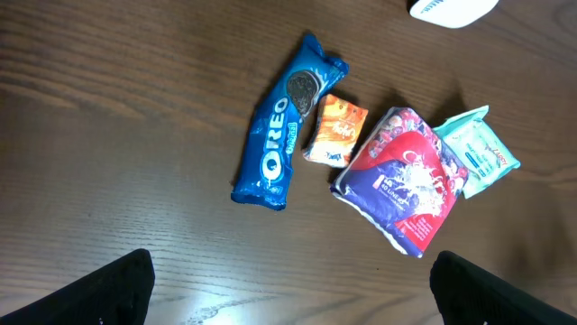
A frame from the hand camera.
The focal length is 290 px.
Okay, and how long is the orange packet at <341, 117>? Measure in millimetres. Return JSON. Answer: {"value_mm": 71}
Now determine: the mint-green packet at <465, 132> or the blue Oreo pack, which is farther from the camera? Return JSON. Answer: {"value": "mint-green packet"}
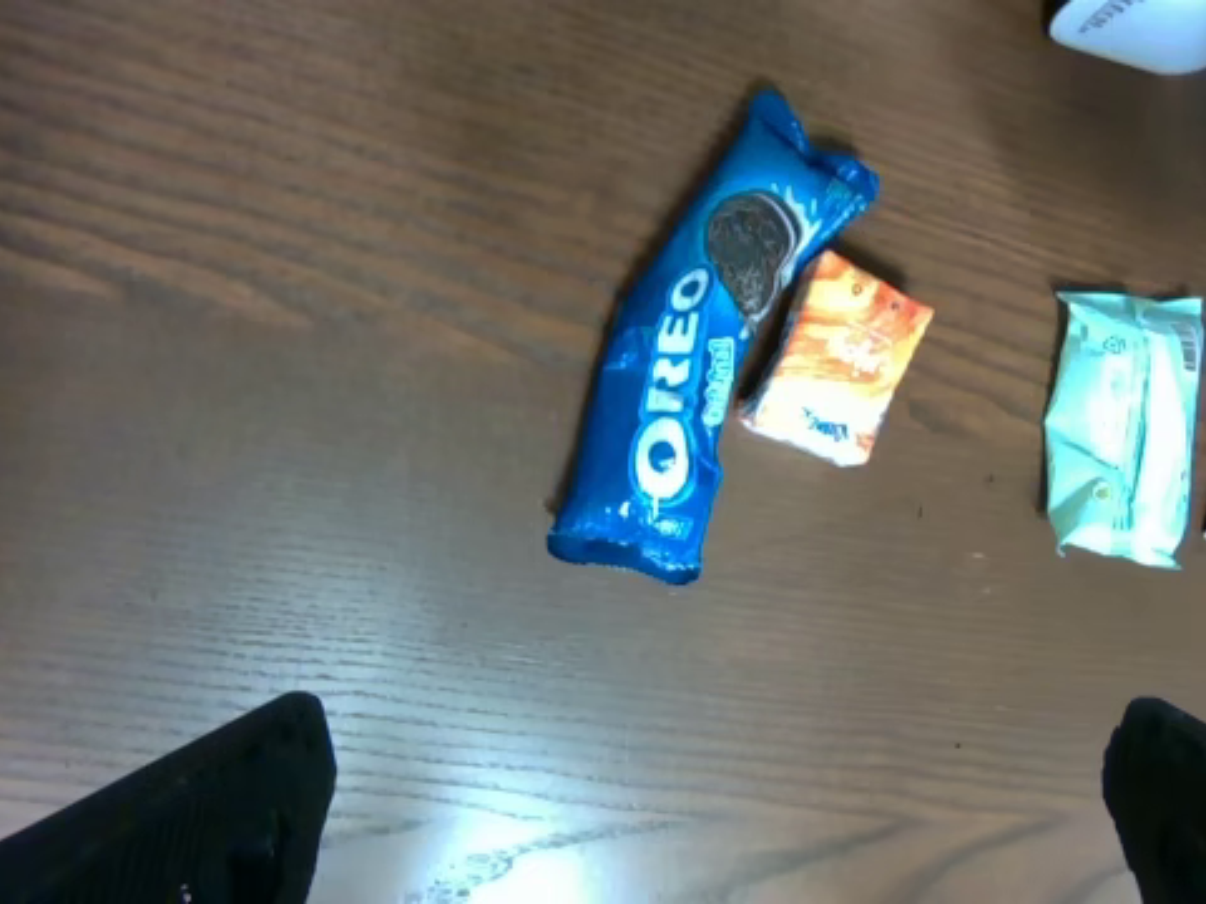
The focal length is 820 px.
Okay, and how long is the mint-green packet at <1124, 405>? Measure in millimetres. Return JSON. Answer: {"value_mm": 116}
